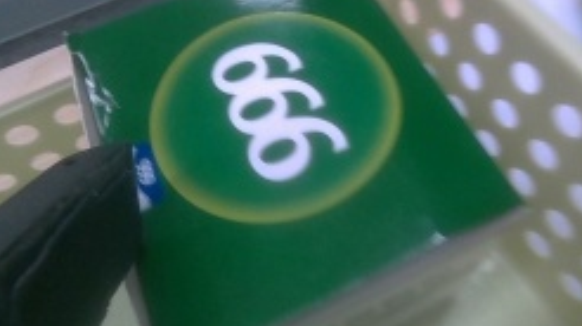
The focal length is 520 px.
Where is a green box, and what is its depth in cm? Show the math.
Position in the image: (322, 218)
Edges: (144, 223), (453, 110)
Apparent size = √((453 - 144)² + (223 - 110)²) = 329 px
Physical size ≈ 6.8 cm
Distance = focal length · physical size / apparent size = 520 · 6.8 / 329 = 10.7 cm
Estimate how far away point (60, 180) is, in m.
0.074
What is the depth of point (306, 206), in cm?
10.0
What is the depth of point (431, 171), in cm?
10.5
